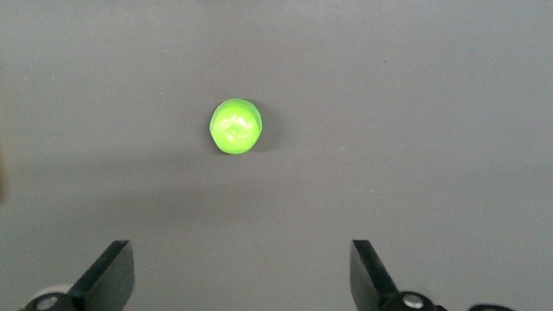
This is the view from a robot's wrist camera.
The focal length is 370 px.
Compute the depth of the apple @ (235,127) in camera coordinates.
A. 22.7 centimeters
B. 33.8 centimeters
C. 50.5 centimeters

C

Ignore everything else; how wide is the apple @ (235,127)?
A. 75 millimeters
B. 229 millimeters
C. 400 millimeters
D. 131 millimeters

A

